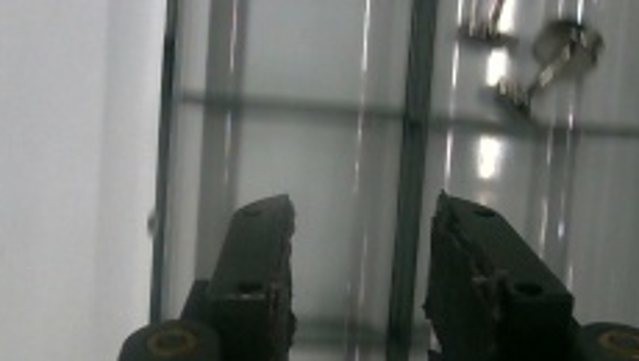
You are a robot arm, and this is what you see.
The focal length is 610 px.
distance camera to the surface at (509, 184) - 18.0 centimeters.
the surface at (104, 215) minus the surface at (201, 342) depth - 9.5 centimeters.
the surface at (626, 273) observed depth - 18.5 centimeters.
Euclidean distance the surface at (415, 48) to the surface at (509, 184) - 4.8 centimeters.
the surface at (298, 26) depth value - 17.1 centimeters.
depth at the surface at (415, 48) - 17.4 centimeters.
depth of the surface at (323, 340) - 17.3 centimeters.
